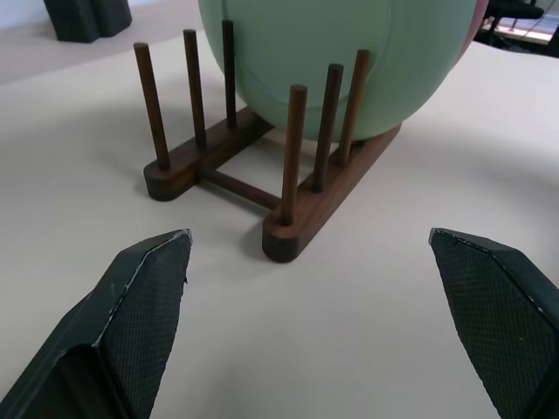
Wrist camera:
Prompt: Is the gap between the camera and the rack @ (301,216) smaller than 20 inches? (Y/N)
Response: Y

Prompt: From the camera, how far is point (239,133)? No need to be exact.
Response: about 11 inches

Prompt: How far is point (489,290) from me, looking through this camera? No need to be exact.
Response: about 3 inches

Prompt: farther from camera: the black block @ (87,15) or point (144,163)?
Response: the black block @ (87,15)

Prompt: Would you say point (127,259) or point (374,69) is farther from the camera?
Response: point (374,69)

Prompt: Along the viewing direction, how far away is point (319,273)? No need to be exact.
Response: about 8 inches

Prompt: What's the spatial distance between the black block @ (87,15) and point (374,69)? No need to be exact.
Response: about 18 inches

